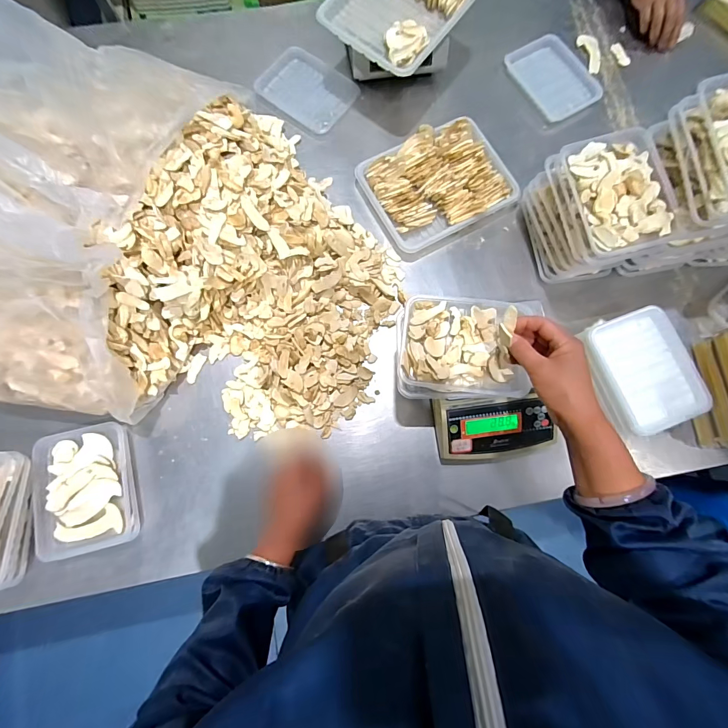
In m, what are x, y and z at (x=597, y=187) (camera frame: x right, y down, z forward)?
(0.339, -0.256, 0.542)

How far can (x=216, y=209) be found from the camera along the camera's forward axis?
0.58 metres

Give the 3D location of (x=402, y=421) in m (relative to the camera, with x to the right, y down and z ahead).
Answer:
(0.066, 0.098, 0.639)

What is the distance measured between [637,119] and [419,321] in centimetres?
69.4

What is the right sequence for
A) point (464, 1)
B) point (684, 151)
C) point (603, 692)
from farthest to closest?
point (464, 1) > point (684, 151) > point (603, 692)

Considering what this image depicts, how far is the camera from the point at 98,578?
1.891 ft

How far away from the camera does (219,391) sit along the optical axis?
63.6cm

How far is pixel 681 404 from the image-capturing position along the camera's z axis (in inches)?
22.99

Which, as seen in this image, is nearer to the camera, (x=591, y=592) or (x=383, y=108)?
(x=591, y=592)

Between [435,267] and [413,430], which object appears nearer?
[413,430]

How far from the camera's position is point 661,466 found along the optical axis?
2.071 ft

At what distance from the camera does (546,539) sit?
24.00 inches

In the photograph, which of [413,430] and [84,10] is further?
[84,10]

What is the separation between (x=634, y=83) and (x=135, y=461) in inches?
48.64

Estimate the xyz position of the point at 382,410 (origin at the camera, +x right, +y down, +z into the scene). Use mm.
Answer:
(31, 80, 642)

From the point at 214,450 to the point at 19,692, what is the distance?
1.38m

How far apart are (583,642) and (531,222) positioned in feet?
2.14

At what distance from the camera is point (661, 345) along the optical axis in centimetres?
60.7

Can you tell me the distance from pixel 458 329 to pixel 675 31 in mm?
868

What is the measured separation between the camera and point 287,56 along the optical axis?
0.79 meters

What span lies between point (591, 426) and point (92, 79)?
85.9 cm

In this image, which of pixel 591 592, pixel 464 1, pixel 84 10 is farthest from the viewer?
pixel 84 10

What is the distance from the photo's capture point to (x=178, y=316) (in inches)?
23.98
